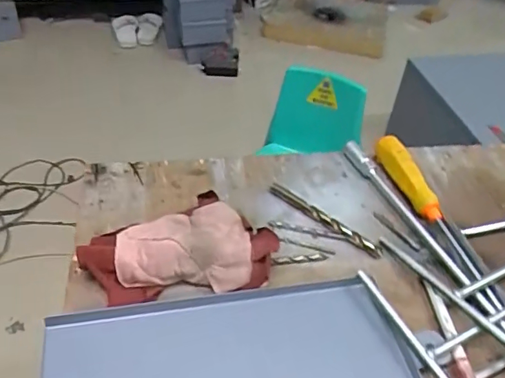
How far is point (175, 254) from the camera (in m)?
0.435
